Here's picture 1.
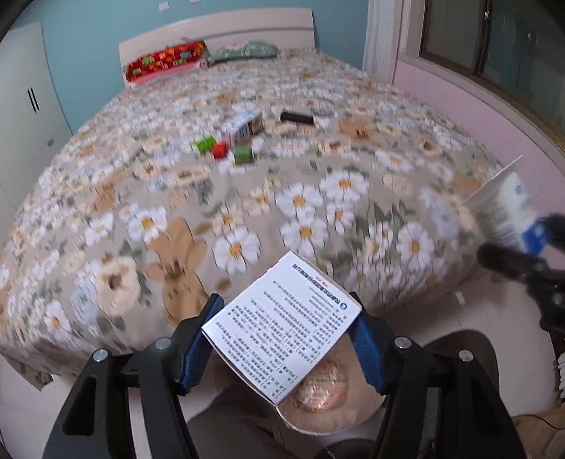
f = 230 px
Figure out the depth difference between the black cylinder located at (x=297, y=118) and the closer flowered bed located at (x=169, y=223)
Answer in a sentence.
It's 8.1 inches farther away.
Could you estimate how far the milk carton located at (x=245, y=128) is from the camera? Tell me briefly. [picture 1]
Somewhere near 18.8 inches.
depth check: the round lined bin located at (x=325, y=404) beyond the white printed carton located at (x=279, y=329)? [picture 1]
Yes
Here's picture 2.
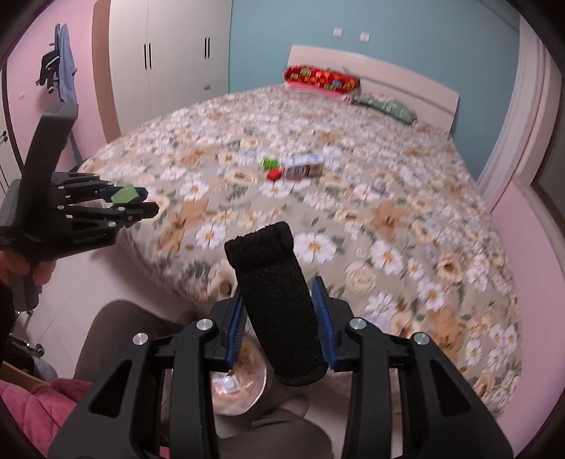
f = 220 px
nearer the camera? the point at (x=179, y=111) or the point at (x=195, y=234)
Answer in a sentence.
It's the point at (x=195, y=234).
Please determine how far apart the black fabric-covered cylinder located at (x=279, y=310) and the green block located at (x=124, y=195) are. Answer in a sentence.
That's roughly 7.7 inches.
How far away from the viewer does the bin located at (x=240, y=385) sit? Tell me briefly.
Maybe 24.4 inches.
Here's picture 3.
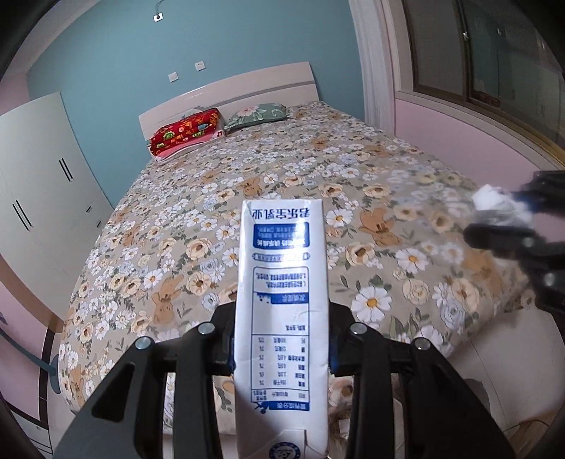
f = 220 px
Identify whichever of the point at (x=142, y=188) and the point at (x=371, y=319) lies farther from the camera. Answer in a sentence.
The point at (x=142, y=188), it's more distant.
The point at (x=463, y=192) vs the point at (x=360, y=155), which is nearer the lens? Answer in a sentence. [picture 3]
The point at (x=463, y=192) sits closer.
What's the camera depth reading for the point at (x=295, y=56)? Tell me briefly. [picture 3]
61.5 inches.
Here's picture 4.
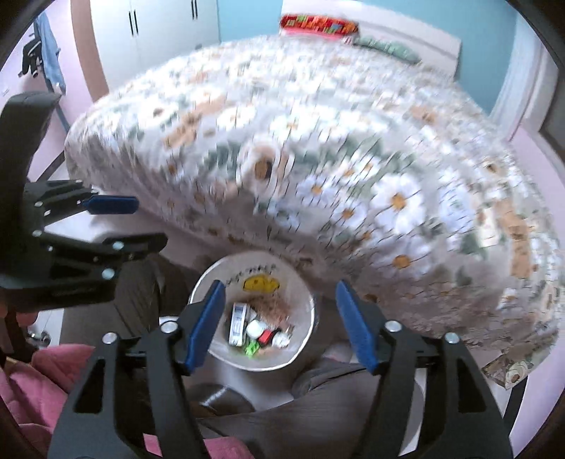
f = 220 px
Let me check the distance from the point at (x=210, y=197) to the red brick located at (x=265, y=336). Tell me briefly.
About 17.0 inches apart.
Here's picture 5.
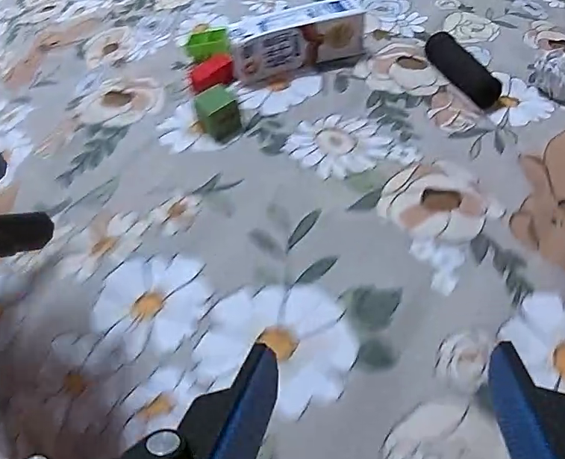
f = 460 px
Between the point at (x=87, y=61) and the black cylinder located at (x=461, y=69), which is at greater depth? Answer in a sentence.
The point at (x=87, y=61) is the farther one.
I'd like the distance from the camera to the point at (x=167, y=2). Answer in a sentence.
The point at (x=167, y=2) sits about 21.0 inches away.
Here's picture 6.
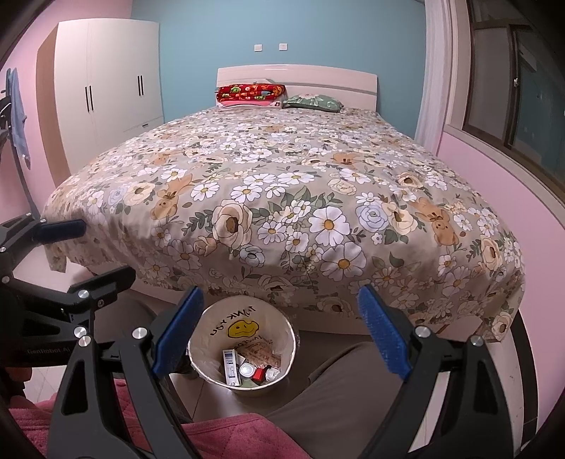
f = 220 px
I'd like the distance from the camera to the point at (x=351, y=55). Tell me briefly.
About 64.2 inches.
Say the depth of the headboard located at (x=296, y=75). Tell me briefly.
Roughly 73.2 inches from the viewpoint.
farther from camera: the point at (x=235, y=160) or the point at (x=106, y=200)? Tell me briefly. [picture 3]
The point at (x=106, y=200), I'd say.
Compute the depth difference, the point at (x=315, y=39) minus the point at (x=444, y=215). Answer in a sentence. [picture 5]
That's about 4.4 inches.
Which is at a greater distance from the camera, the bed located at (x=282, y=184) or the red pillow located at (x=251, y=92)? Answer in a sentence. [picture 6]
It's the red pillow.
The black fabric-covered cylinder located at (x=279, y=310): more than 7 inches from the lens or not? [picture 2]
No
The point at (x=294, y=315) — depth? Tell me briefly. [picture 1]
Approximately 3.4 inches.
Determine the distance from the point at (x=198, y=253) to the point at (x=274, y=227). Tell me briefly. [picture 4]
Just about 21.0 inches.
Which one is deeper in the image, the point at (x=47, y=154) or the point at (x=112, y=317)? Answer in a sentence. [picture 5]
The point at (x=47, y=154) is the farther one.
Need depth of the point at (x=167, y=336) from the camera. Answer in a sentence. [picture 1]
I'd estimate 10.1 inches.
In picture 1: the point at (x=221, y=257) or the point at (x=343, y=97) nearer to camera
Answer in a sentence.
The point at (x=221, y=257) is in front.
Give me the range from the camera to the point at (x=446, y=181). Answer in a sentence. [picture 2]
That's 28.8 inches.
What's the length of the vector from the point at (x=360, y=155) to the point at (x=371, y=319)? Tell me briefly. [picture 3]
Around 29.3 inches.
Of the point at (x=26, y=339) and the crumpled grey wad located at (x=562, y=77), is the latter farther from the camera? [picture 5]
Yes
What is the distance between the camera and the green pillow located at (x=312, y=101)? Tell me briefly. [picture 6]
67.6 inches from the camera.
